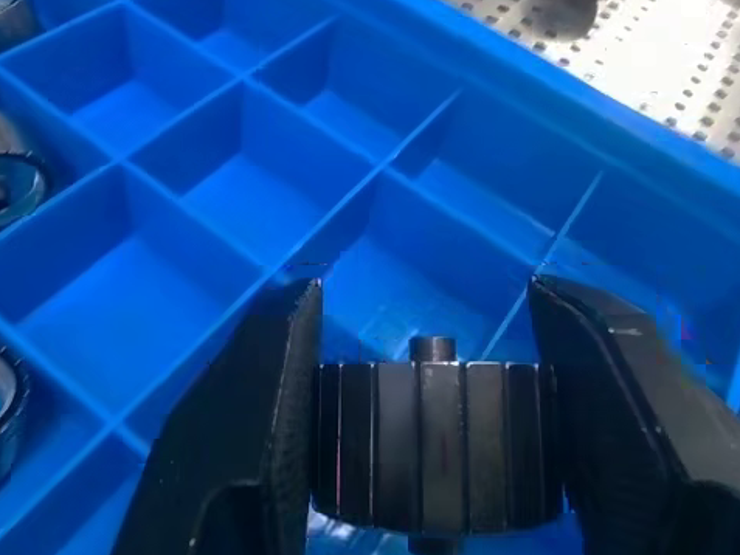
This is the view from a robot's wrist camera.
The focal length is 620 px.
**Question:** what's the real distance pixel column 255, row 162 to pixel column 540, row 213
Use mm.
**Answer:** 104

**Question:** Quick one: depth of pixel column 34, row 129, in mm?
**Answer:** 181

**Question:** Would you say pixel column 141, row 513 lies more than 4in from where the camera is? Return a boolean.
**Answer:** False

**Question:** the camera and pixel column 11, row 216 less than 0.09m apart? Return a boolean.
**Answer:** False

